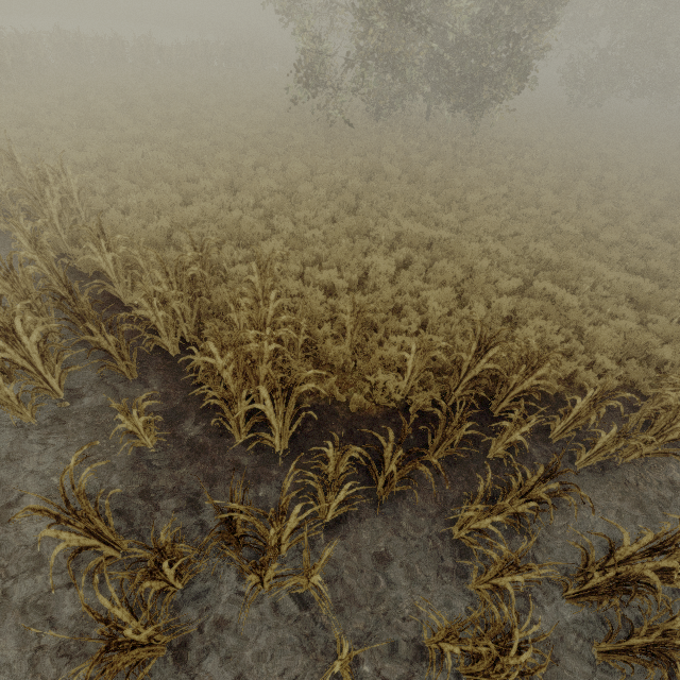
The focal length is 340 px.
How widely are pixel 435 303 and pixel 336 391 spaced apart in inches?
121

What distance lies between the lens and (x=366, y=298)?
755cm

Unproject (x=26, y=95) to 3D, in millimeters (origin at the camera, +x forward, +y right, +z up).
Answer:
(15305, -14133, 11024)

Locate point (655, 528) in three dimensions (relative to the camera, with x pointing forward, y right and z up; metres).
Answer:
(5.00, 4.63, -2.77)

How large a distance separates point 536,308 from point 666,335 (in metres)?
2.94

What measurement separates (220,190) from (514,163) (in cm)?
1395

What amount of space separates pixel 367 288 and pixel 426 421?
3.56 m

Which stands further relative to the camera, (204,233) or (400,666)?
(204,233)

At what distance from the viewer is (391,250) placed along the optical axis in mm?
9711

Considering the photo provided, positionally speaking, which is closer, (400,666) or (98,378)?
(400,666)

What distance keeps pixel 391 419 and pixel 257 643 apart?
3.36m

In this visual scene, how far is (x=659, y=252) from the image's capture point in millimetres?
11242

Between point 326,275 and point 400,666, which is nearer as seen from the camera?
point 400,666

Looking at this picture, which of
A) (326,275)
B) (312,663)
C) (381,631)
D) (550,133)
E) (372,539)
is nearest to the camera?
(312,663)

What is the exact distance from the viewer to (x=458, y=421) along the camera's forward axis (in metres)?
4.59

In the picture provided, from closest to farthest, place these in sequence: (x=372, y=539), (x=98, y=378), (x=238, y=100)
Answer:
(x=372, y=539)
(x=98, y=378)
(x=238, y=100)

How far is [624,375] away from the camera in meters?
6.75

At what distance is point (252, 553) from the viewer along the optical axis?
4223mm

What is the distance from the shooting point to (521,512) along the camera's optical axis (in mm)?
4359

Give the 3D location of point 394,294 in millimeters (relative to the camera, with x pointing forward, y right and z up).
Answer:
(7801, 1255, 1036)

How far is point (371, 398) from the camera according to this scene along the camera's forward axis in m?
6.01
